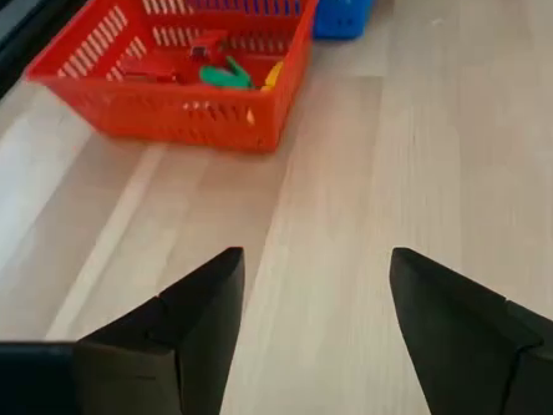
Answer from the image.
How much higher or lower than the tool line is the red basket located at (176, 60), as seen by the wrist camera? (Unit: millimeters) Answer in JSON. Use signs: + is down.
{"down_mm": -47}
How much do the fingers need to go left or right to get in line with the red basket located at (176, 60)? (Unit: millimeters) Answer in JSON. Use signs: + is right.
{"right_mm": -88}
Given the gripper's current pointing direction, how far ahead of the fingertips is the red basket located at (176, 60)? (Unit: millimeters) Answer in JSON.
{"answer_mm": 222}
